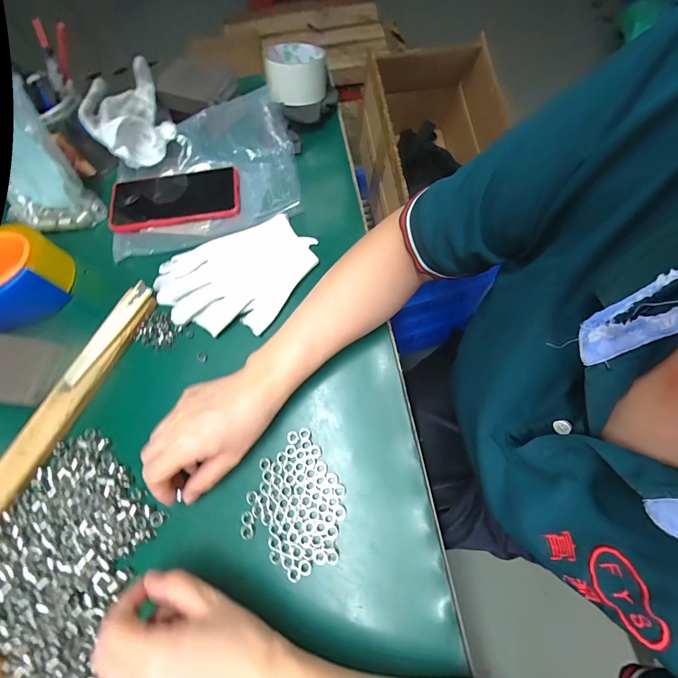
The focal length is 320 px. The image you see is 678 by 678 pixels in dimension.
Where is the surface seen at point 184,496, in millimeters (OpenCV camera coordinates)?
(-136, 139, 285)

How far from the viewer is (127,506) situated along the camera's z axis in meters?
0.299

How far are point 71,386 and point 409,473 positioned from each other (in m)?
0.351

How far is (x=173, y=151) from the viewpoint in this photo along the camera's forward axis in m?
0.437

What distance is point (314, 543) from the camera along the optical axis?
0.910 ft

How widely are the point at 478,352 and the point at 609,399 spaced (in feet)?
0.351

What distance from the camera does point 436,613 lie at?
0.259 meters

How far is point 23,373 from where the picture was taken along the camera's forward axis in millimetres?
337

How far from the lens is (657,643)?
174 millimetres

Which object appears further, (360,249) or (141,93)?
(141,93)

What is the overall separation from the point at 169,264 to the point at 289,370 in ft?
0.706

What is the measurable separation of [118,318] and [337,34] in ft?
6.032

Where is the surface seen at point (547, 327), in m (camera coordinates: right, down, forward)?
(0.134, -0.007, 0.209)

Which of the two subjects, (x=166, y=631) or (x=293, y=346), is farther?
(x=293, y=346)

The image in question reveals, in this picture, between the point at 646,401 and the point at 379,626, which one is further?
the point at 379,626

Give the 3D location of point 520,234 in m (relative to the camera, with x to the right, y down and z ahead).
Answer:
(0.124, -0.071, 0.221)

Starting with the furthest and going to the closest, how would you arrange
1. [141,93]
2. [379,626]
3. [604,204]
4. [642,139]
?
[141,93] → [379,626] → [604,204] → [642,139]

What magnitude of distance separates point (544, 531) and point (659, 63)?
27.2 cm

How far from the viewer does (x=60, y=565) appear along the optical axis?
0.937 ft

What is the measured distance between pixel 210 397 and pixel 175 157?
0.357 metres

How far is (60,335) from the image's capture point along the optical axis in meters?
0.383

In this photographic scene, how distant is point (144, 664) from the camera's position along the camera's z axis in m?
0.195

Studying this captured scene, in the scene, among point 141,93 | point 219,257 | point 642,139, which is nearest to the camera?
point 642,139
